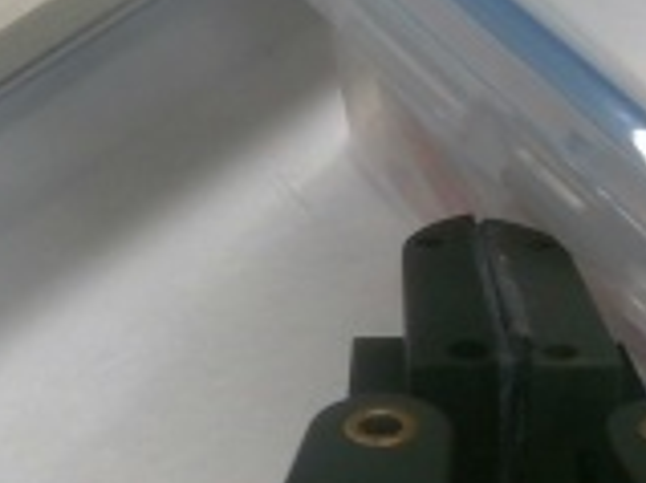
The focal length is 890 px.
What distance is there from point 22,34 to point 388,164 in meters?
0.07

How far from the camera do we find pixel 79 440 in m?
0.14

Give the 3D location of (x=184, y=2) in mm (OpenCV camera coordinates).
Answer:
(-26, -47, 181)

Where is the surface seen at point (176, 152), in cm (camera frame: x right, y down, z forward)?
(-2.6, -1.6, 16.4)

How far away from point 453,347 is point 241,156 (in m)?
0.08

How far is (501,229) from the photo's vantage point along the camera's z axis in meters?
0.12

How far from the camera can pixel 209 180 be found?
0.16m

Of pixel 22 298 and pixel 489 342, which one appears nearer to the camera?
pixel 489 342

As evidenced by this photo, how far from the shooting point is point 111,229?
0.16 m

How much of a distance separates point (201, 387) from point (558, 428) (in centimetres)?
7.3

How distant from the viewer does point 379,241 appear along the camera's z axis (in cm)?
15.1

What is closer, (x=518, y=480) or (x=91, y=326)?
(x=518, y=480)

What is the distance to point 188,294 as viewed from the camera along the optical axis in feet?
0.49

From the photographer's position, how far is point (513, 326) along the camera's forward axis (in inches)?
3.54

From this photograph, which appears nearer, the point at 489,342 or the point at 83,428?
the point at 489,342

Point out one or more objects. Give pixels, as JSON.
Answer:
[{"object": "box wall", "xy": [501, 160]}]

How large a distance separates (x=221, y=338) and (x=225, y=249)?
16 millimetres

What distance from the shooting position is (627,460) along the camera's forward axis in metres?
0.07
